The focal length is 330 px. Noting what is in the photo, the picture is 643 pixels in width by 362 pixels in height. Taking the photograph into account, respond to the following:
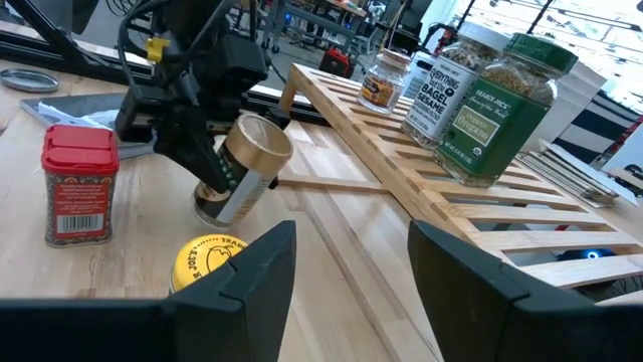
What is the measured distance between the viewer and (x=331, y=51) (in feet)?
15.17

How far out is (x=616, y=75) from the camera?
468.8 cm

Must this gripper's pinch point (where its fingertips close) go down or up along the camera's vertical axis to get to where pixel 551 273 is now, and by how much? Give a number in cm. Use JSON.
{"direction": "down", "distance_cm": 3.3}

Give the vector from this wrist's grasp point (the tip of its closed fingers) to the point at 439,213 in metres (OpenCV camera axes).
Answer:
(0.062, 0.001, 0.088)

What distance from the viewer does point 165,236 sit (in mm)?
318

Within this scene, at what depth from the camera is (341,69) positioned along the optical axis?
459.4 centimetres

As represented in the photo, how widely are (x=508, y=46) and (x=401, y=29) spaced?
13.605ft

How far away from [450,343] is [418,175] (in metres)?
0.17

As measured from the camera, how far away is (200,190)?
316mm

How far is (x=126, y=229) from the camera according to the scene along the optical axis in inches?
12.06

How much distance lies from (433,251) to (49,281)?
11.25 inches

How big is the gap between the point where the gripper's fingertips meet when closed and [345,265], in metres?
0.29

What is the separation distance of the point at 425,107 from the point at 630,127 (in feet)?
4.86

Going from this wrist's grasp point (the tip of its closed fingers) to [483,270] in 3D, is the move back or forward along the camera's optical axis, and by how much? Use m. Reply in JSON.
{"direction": "back", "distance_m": 0.041}

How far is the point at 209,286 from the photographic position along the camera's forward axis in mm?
62

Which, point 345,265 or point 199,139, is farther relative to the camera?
point 345,265

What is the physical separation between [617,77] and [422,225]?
6.46 meters

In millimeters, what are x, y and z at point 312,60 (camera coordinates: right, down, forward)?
(-114, -1812, 4913)

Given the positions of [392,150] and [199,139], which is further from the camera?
[199,139]

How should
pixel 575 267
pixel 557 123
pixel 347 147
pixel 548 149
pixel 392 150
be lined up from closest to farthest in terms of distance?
1. pixel 575 267
2. pixel 392 150
3. pixel 347 147
4. pixel 548 149
5. pixel 557 123

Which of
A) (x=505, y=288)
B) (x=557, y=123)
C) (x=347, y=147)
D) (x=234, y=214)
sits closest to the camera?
(x=505, y=288)

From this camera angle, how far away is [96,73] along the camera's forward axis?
1.736ft

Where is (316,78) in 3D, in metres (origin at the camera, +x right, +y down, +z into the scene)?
(-0.004, -0.116, 0.370)

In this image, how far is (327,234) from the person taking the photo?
16.54 inches

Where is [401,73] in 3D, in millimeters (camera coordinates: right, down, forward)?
(82, -108, 328)

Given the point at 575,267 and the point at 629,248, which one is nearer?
the point at 575,267

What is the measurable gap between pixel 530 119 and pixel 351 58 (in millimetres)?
4881
